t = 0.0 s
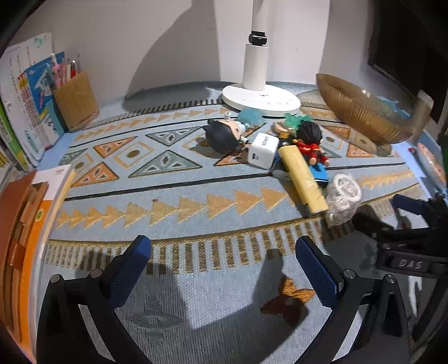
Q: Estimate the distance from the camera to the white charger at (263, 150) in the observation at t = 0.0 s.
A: 16.8 centimetres
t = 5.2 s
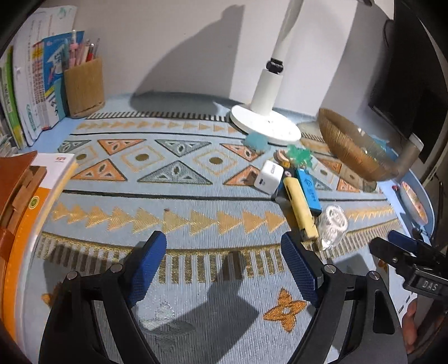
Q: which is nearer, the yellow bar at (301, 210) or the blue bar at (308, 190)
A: the yellow bar
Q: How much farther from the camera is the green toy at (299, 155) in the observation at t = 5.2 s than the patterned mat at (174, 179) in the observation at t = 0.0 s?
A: 7.6 centimetres
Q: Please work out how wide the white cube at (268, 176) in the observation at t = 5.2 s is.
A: 2.7 centimetres
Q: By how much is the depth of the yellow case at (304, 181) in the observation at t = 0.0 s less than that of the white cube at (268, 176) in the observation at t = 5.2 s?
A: 3.9 centimetres
